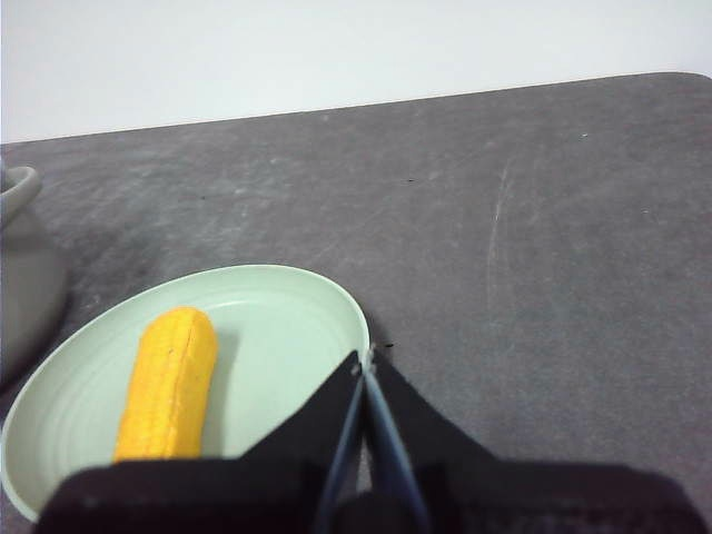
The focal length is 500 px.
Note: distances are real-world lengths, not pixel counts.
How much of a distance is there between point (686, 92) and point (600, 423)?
1.782ft

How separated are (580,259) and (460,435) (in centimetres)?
30.6

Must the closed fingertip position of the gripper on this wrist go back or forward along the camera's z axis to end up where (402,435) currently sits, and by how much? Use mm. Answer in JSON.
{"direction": "back", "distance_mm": 47}

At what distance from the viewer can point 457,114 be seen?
0.671m

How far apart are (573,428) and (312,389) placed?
0.138 meters

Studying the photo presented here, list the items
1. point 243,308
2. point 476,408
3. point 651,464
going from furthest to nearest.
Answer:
1. point 243,308
2. point 476,408
3. point 651,464

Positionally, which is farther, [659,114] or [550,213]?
[659,114]

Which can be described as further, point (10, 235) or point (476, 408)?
point (10, 235)

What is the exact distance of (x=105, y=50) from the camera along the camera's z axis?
2.482 ft

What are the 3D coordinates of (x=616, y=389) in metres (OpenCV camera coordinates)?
(0.131, 0.065, 0.262)

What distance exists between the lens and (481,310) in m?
0.329

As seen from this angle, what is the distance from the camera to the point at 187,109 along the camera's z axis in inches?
31.49

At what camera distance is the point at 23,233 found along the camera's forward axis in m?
0.320

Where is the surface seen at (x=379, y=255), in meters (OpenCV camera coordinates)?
(0.012, -0.008, 0.403)

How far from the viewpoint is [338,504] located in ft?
0.251

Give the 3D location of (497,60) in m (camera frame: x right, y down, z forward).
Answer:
(0.187, -0.290, 0.711)

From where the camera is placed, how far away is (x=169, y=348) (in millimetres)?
277

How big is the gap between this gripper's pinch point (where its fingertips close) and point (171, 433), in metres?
0.144

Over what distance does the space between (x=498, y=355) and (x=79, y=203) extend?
520 mm

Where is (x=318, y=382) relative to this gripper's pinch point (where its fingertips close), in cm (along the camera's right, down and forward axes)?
(-2.7, 4.1, 15.5)

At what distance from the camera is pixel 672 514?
53mm

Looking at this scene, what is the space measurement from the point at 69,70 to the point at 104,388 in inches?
26.50

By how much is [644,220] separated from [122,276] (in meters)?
0.428

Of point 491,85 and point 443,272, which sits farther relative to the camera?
point 491,85

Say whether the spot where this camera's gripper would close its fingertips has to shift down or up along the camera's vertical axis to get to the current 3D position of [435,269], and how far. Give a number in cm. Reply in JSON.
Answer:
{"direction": "up", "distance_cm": 2.3}

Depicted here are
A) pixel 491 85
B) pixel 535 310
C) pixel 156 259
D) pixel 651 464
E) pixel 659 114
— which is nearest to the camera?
pixel 651 464

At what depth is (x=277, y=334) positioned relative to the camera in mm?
330
